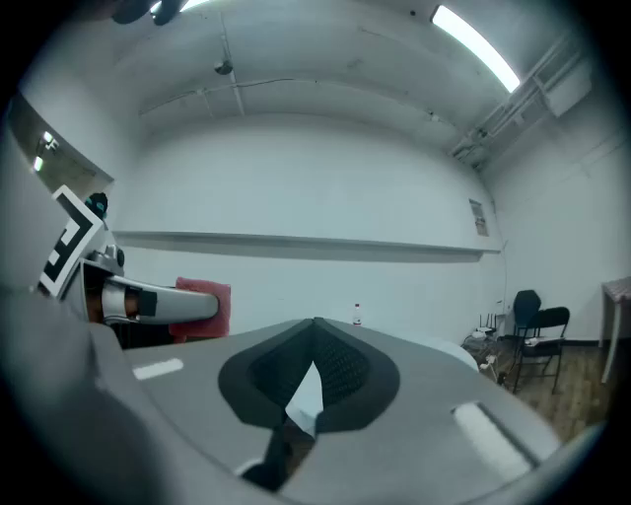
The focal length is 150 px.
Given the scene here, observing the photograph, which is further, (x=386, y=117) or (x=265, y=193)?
(x=386, y=117)

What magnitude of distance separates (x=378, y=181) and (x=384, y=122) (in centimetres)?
102.2

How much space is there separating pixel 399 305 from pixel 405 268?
36.8 centimetres

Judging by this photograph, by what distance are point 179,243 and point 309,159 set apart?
1.497 meters

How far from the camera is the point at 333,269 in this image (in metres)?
1.288

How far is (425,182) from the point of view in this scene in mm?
1438

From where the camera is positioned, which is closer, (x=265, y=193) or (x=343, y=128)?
(x=265, y=193)

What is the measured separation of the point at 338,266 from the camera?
1.299 meters

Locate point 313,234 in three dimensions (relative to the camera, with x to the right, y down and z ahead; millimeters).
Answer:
(-21, -123, 1151)

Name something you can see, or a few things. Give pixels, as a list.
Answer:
- meat (224,308)

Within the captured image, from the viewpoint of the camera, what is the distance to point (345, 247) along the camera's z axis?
4.401 feet

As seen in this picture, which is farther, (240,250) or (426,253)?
(426,253)

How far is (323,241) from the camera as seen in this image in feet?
4.112

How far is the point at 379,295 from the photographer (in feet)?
4.208

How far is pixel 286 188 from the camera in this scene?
118.8cm

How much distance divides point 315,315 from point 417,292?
106.7cm

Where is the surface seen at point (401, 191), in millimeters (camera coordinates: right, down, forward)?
(887, -601, 1354)

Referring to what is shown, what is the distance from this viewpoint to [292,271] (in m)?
1.245
